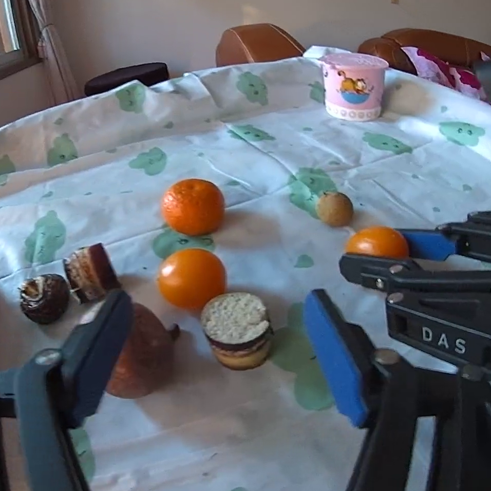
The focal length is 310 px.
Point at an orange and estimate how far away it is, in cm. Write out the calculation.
Position in the image: (193, 207)
Opposite edges: (161, 206), (224, 206)
Size in pixels = 224 - 161 = 63 px
Actual size ~ 4.6 cm
Depth = focal length * actual size / size in pixels = 310 * 4.6 / 63 = 22.6 cm
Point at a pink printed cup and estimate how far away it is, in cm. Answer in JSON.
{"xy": [353, 77], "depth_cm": 35.6}
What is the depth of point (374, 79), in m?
0.354
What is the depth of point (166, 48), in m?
2.189
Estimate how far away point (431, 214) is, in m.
0.221
